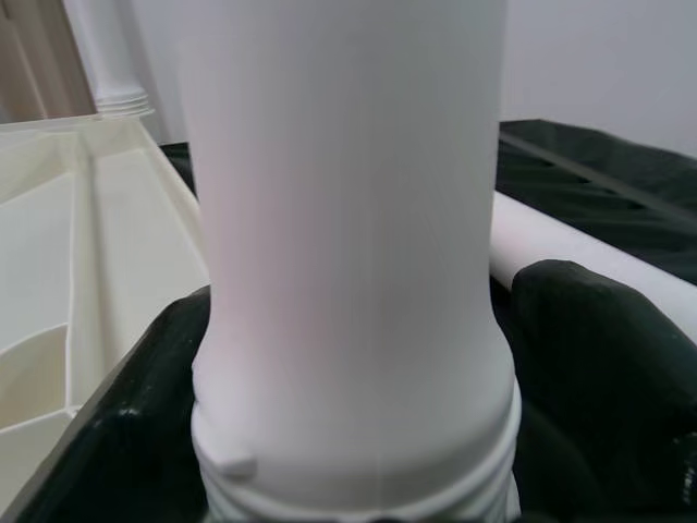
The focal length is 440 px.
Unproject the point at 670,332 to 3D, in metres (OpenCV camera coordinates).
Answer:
(0.047, 0.011, 0.063)

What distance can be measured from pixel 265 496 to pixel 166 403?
0.02 metres

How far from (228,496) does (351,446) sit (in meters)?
0.02

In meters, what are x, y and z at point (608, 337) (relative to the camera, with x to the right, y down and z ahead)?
(0.039, 0.012, 0.066)

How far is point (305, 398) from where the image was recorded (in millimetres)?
56

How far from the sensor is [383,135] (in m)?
0.05

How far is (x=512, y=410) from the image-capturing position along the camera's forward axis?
6.5cm

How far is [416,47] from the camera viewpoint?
0.05 meters

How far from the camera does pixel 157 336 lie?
0.228 ft

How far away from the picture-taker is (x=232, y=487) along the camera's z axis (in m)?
0.06

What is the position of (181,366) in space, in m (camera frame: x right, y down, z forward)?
(-0.024, 0.016, 0.064)

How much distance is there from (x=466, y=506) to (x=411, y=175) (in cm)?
4.5

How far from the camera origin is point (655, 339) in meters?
0.06

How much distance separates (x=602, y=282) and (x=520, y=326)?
1.8 cm

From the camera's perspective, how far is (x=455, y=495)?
58 mm

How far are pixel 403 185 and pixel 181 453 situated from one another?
1.91 inches

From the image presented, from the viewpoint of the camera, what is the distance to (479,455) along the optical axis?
0.06 metres
